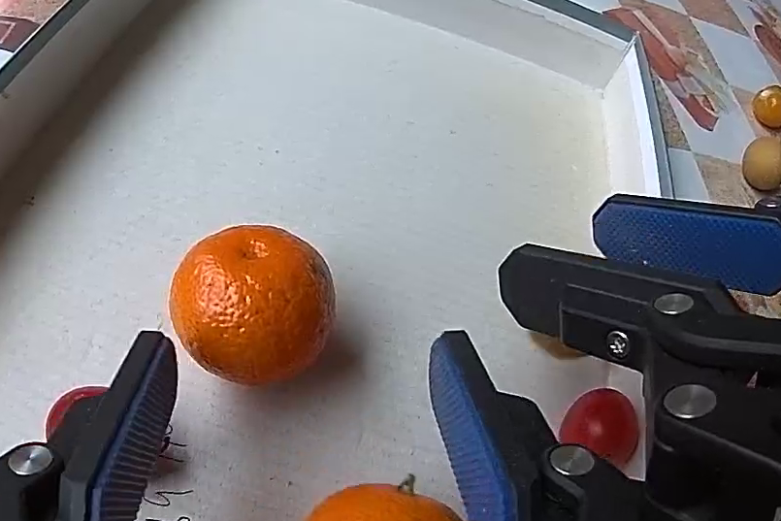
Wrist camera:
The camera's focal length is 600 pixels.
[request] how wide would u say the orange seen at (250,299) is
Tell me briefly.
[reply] Edge to edge, the orange seen at (250,299) spans 3.7cm.
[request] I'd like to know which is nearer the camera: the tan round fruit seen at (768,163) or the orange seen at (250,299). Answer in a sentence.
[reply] Of the two, the tan round fruit seen at (768,163) and the orange seen at (250,299), the one nearest the camera is the orange.
